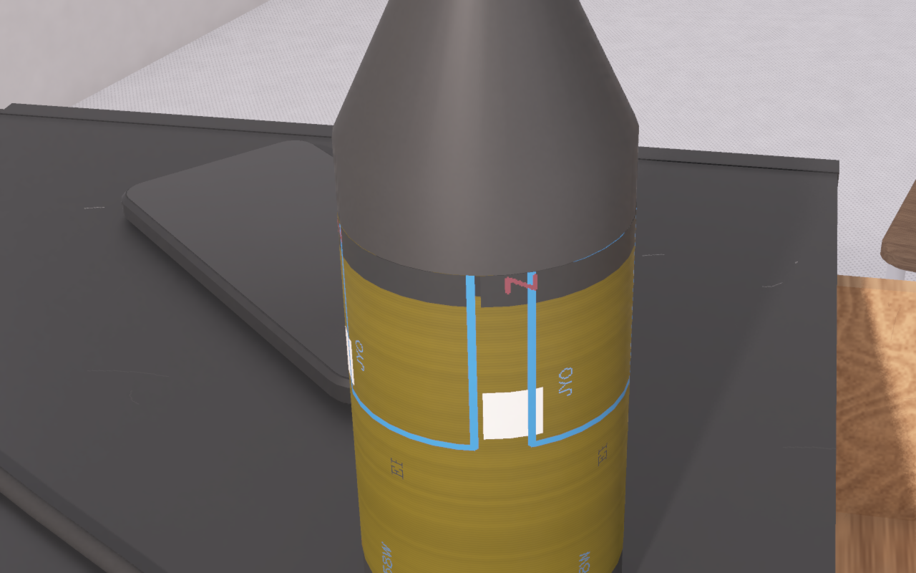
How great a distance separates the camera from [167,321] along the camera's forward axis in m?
0.42

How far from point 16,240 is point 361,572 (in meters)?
0.20

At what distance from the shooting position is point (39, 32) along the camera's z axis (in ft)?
12.37

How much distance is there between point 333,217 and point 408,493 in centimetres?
19.4

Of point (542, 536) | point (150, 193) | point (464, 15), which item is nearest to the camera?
point (464, 15)

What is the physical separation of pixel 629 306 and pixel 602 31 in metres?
4.16

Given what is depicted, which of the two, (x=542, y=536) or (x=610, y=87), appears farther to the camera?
(x=542, y=536)

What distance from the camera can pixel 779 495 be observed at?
13.50 inches

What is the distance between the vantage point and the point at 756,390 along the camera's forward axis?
38.1 cm

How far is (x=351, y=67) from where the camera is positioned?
413.4cm

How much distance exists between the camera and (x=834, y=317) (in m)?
0.41

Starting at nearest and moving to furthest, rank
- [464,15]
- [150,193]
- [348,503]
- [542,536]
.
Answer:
1. [464,15]
2. [542,536]
3. [348,503]
4. [150,193]

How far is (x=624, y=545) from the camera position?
32.8cm

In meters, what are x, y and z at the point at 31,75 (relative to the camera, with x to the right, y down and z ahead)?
(-1.116, -0.551, 3.774)

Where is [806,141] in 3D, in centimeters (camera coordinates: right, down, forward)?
(87.0, -36.2, 360.9)

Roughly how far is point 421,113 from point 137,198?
0.25m

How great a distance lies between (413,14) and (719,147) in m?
3.43

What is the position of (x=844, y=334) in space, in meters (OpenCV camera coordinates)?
(0.136, 0.017, 0.507)

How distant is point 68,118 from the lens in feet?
1.82

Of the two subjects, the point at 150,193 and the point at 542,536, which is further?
the point at 150,193

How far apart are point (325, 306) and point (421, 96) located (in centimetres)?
17.5

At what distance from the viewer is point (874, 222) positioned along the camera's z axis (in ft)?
10.56
